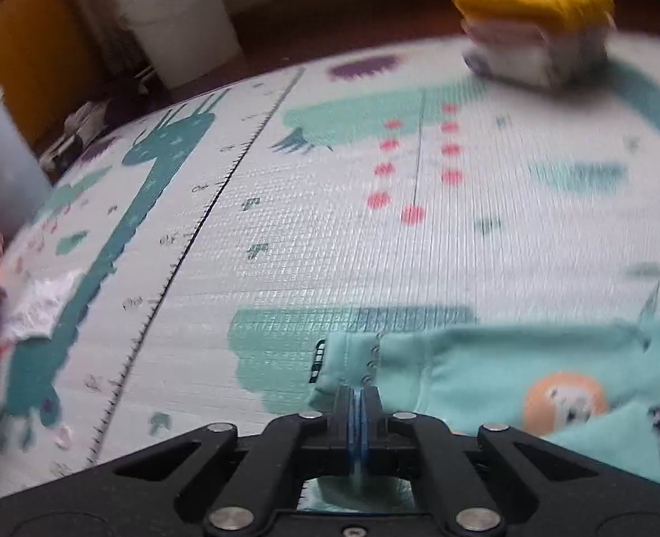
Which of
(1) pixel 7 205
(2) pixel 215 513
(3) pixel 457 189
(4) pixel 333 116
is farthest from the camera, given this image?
(1) pixel 7 205

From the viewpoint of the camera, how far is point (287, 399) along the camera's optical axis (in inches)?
10.98

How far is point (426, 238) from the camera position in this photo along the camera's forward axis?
34.4 cm

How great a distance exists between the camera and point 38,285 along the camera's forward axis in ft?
1.83

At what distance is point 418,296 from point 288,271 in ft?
0.40

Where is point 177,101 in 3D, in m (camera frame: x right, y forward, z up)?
(-0.391, 0.961, 0.433)

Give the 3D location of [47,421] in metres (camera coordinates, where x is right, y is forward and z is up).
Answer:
(-0.303, 0.344, -0.152)

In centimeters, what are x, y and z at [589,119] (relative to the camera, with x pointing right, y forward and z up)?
(29.9, 39.6, 18.2)

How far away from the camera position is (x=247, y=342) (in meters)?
0.33

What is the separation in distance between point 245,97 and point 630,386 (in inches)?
30.87

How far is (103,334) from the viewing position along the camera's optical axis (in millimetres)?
404

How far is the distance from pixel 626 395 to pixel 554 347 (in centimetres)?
5.6

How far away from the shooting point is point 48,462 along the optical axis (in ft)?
1.00

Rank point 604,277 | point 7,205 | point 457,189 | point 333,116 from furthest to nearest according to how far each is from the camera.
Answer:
point 7,205, point 333,116, point 457,189, point 604,277

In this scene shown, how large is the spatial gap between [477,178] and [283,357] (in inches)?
9.66

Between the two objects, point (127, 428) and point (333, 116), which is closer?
point (127, 428)

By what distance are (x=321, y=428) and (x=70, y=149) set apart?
120.8 centimetres

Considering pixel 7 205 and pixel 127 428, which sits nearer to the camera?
pixel 127 428

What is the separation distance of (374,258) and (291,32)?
3.406ft

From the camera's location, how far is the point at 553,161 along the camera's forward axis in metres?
0.36

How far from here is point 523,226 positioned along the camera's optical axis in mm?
320

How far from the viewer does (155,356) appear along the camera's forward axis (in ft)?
1.16

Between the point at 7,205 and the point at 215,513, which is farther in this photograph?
the point at 7,205
